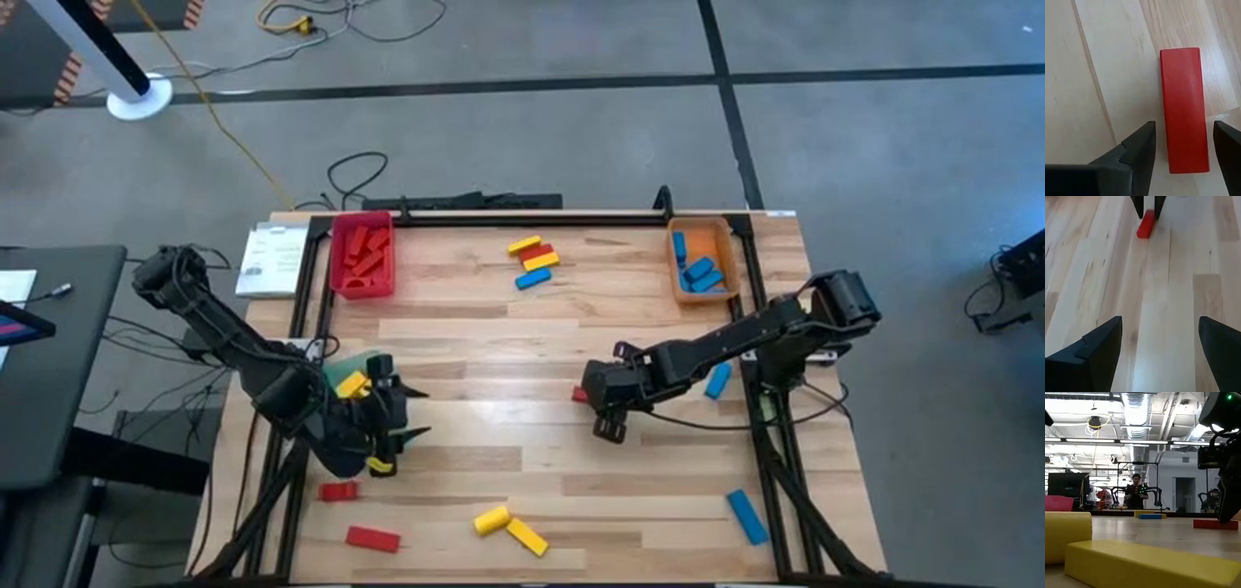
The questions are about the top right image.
Q: In the tool frame, what's the up/down move from the current aim to the red block at (1184, 117)? Give it in millimetres.
A: Up 9 millimetres.
